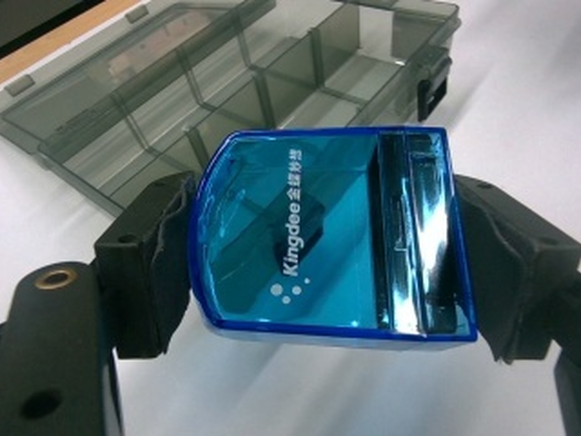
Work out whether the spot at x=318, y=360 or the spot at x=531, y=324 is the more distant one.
spot at x=318, y=360
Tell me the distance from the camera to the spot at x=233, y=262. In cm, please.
8.9
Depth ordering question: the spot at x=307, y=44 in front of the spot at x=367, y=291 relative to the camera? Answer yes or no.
No.
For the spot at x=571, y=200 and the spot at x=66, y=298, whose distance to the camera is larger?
spot at x=571, y=200
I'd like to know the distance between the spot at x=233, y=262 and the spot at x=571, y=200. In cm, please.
16.7
